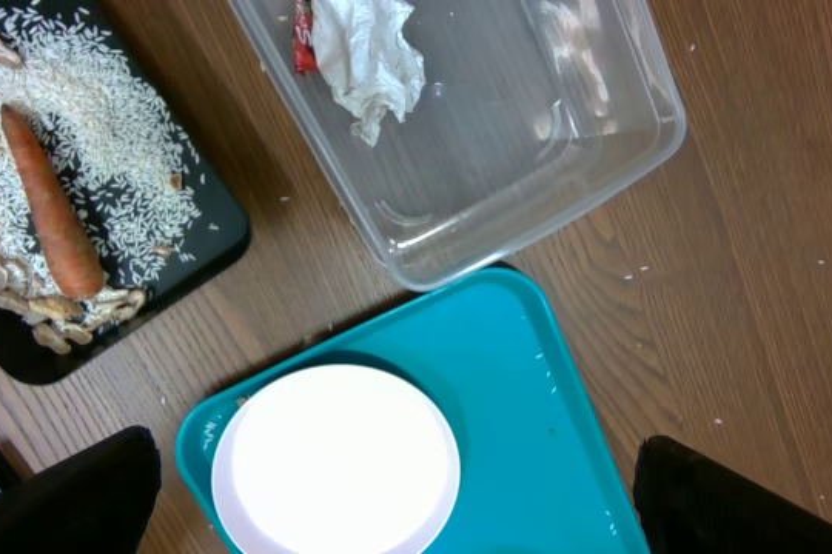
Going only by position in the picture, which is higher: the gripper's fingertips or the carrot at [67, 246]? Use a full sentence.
In the picture, the carrot at [67, 246] appears higher than the gripper's fingertips.
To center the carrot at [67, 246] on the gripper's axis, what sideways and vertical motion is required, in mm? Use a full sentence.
In the tool frame, pointing the fingers straight at the carrot at [67, 246] calls for a shift of 209 millimetres left and 47 millimetres down.
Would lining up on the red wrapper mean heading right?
No
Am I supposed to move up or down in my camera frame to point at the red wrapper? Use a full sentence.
In the wrist camera frame, the gripper points at the red wrapper by going up.
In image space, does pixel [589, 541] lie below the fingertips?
Yes.
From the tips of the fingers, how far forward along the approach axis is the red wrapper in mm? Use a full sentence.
Ignoring sideways offset, the red wrapper is ahead of the fingertips along the approach axis by 277 millimetres.
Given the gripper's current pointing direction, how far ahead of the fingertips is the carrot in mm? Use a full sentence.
The gripper's remaining advance to be level with the carrot is 217 millimetres.
